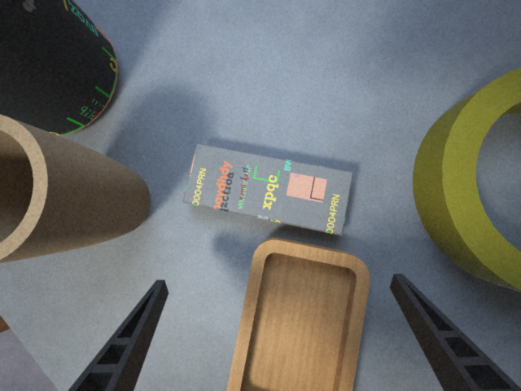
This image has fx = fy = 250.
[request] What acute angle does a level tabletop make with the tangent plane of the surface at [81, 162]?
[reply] about 89 degrees
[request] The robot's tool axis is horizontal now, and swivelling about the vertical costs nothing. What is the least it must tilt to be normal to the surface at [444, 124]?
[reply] about 0 degrees
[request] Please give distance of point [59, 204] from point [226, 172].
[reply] about 6.9 cm
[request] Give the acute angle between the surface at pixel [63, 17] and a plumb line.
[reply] about 0 degrees
